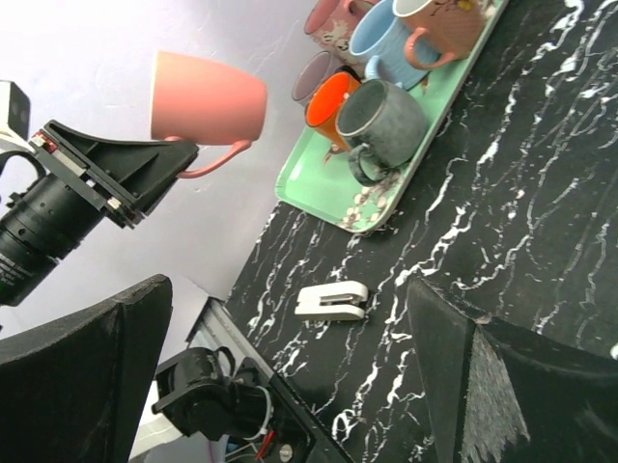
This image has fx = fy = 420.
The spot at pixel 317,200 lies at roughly 65 cm from the camera.
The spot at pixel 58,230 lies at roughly 34 cm from the camera.
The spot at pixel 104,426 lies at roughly 10 cm from the camera.
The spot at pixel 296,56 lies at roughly 76 cm from the camera.
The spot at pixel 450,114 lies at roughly 51 cm from the camera.
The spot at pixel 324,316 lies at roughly 51 cm from the camera.
